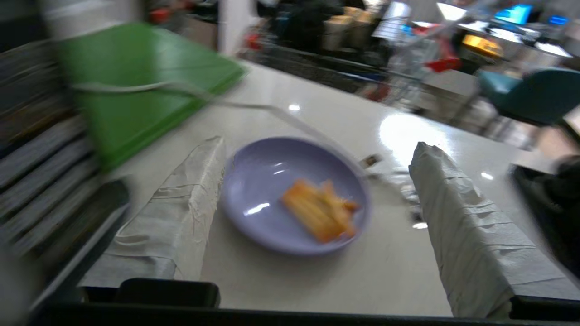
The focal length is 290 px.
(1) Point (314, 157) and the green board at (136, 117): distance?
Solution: Taking depth into account, point (314, 157) and the green board at (136, 117) are 26.0 centimetres apart.
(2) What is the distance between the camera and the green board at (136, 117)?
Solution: Seen from the camera, the green board at (136, 117) lies at a depth of 41.1 centimetres.
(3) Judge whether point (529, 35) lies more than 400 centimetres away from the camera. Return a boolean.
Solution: False
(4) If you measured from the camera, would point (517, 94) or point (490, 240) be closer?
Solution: Of point (490, 240) and point (517, 94), the one nearer the lens is point (490, 240).
